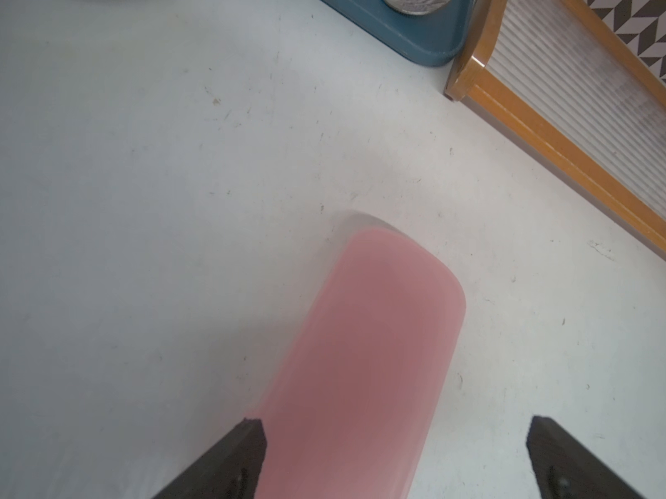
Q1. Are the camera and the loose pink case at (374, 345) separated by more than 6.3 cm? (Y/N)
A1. Y.

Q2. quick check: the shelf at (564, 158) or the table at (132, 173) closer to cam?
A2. The table.

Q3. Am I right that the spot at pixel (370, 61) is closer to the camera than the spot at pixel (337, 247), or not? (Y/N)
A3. N.

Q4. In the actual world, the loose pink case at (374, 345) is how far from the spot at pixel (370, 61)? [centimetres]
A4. 17.1 cm.

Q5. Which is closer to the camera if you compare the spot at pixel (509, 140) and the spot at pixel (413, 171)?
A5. The spot at pixel (413, 171).

